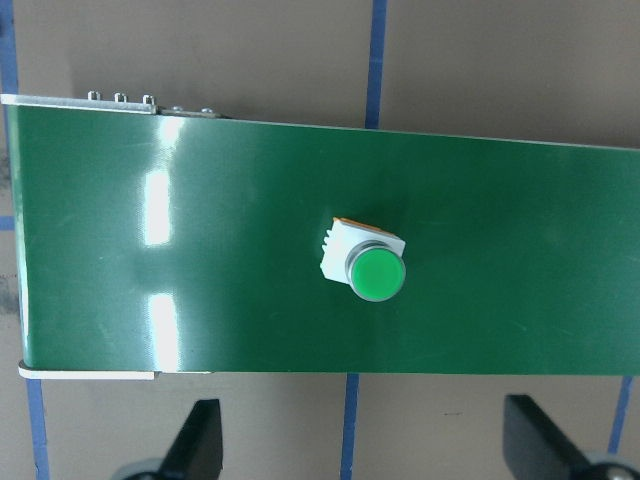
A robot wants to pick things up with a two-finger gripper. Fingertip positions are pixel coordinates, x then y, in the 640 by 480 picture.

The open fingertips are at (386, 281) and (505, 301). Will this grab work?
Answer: No

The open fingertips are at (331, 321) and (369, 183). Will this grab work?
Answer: Yes

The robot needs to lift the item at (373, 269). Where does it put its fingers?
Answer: [[307, 245], [414, 267]]

